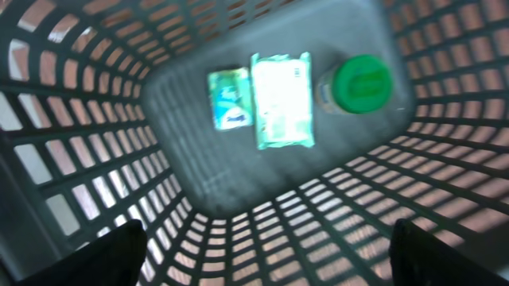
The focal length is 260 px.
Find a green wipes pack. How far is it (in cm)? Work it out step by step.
Pixel: (228, 82)
Endpoints: (227, 70), (235, 127)
Size in the image = √((235 - 227)² + (127 - 70)²) = 58 px
Actual size ≈ 7.6 cm
Depth = focal length · actual size / size in the image = 260 · 7.6 / 58 = 34.1 cm
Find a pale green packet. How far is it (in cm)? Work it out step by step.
Pixel: (280, 71)
Endpoints: (254, 101), (311, 99)
Size in the image = √((311 - 254)² + (101 - 99)²) = 57 px
Actual size ≈ 7.7 cm
Depth = focal length · actual size / size in the image = 260 · 7.7 / 57 = 35.1 cm
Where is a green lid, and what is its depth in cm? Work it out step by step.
Pixel: (363, 83)
Endpoints: (332, 91), (390, 77)
Size in the image = √((390 - 332)² + (91 - 77)²) = 60 px
Actual size ≈ 6.7 cm
Depth = focal length · actual size / size in the image = 260 · 6.7 / 60 = 29.0 cm
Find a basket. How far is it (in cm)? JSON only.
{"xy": [276, 217], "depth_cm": 31.6}
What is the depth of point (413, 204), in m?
0.23
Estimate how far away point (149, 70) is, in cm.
33.3
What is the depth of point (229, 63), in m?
0.36
